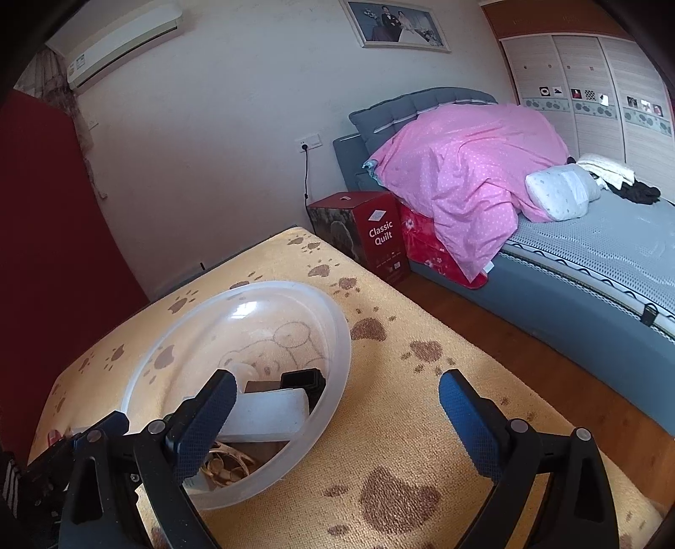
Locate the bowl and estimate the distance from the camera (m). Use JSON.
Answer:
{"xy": [338, 338], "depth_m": 0.171}

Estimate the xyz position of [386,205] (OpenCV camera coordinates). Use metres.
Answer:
(0.246, -0.478, 1.281)

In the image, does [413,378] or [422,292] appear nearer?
[413,378]

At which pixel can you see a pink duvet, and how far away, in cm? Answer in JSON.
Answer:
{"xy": [464, 169], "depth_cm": 83.9}

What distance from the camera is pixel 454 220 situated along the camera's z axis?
98.7cm

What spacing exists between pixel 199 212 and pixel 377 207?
3.447ft

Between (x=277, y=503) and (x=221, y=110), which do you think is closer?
(x=277, y=503)

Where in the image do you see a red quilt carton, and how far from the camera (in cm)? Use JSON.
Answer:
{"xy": [380, 237], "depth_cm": 131.4}

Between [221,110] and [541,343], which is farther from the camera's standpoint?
[221,110]

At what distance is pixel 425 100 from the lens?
1.421 m

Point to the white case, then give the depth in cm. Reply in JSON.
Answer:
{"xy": [270, 414], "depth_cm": 13.9}

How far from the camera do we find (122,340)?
0.350 meters

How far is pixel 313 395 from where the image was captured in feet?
0.517

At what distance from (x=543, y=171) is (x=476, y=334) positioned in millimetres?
809

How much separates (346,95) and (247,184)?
0.942m

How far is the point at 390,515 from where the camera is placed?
3.82 inches

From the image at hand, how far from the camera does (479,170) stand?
786mm

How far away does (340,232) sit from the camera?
137.2 cm

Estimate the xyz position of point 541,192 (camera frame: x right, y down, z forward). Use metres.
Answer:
(0.819, -0.427, 0.753)

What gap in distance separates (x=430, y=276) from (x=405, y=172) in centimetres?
56.9

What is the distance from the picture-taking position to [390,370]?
176 mm
